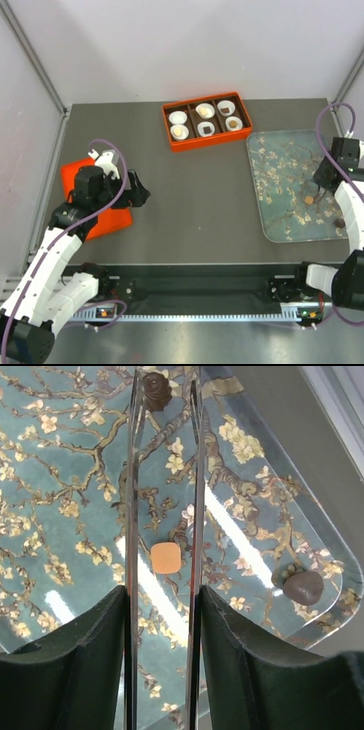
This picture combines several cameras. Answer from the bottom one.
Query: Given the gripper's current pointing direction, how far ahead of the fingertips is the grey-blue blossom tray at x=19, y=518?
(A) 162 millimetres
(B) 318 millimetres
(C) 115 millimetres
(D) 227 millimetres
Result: C
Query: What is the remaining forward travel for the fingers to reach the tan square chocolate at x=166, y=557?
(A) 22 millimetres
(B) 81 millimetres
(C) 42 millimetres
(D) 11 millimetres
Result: B
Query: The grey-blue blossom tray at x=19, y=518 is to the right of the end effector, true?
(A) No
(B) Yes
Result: A
